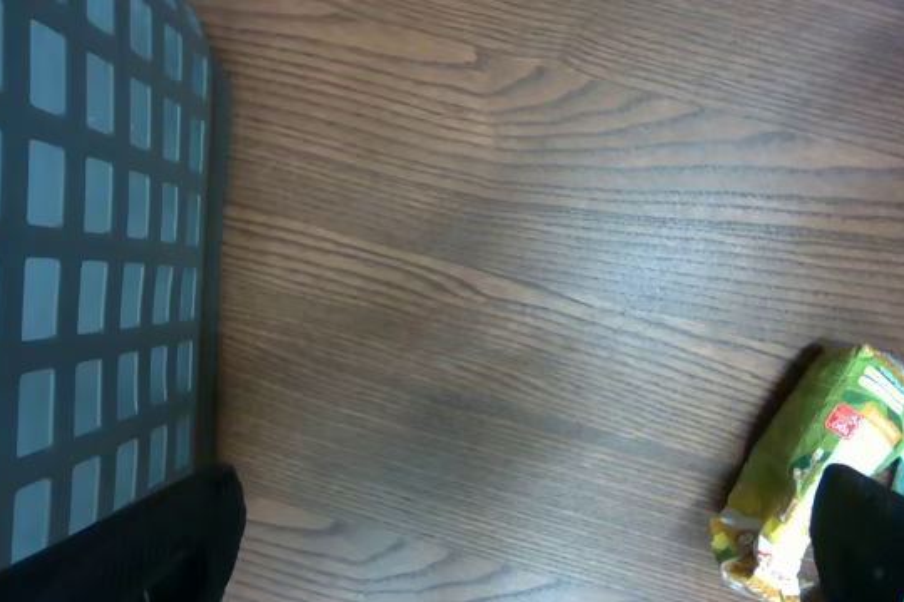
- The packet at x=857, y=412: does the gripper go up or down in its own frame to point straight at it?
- Down.
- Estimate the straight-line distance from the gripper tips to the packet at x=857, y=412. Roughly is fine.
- 238 mm.
